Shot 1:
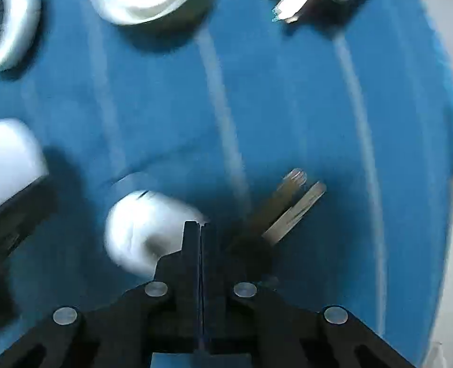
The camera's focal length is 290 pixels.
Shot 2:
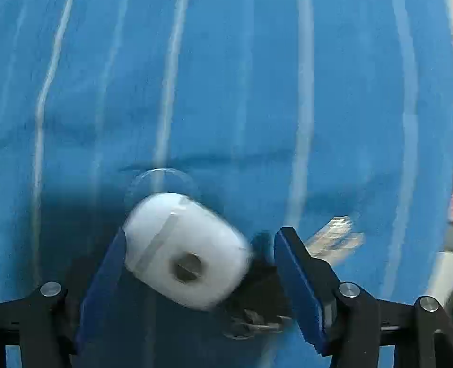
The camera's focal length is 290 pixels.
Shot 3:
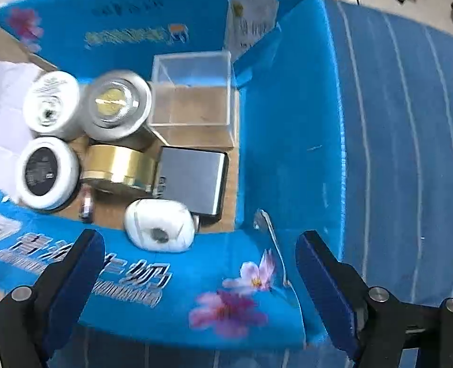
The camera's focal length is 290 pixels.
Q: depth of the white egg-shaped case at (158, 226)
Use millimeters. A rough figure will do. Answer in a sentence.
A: The camera is 192 millimetres from the white egg-shaped case at (158, 226).
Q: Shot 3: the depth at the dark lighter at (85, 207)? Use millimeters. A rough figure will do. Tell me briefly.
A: Around 223 millimetres.
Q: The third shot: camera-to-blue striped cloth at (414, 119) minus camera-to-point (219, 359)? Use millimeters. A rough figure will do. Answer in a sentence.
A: It's 37 millimetres farther away.
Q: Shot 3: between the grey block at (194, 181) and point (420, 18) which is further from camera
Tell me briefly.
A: Looks like point (420, 18).
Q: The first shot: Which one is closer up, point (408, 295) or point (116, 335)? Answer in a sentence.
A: I'd say point (116, 335).
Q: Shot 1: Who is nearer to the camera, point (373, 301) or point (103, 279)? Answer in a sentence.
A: Point (373, 301) is the nearer one.
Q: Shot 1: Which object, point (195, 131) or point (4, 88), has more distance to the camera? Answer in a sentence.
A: That's point (4, 88).
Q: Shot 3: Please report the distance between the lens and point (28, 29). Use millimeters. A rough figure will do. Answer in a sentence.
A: Its depth is about 178 millimetres.
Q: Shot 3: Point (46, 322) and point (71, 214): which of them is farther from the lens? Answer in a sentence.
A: That would be point (71, 214).
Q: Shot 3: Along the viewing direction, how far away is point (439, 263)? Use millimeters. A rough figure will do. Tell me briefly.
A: Estimated at 234 millimetres.
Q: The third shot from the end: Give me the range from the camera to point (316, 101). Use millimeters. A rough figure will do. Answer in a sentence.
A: That's 174 millimetres.
